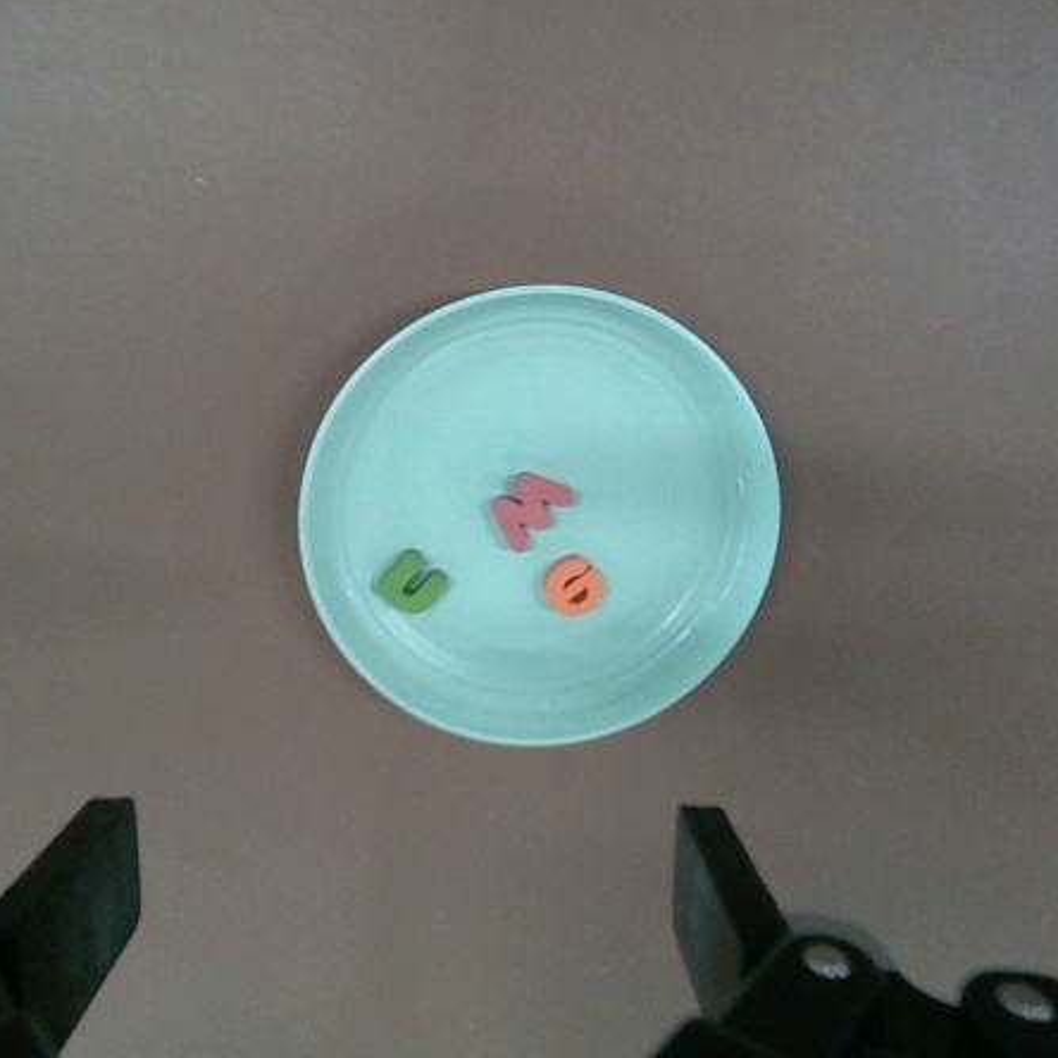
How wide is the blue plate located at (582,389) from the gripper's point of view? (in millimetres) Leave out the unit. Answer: 197
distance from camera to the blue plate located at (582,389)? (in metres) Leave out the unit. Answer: 0.385
